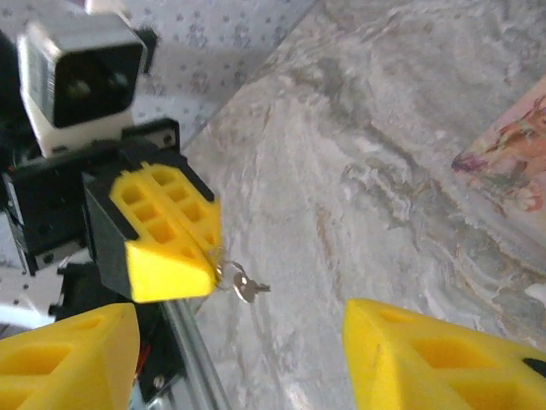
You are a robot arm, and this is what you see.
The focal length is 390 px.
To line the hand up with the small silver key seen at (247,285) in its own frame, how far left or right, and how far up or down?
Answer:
right 0.2 inches, down 1.7 inches
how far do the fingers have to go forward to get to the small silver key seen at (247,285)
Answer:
2.4 inches
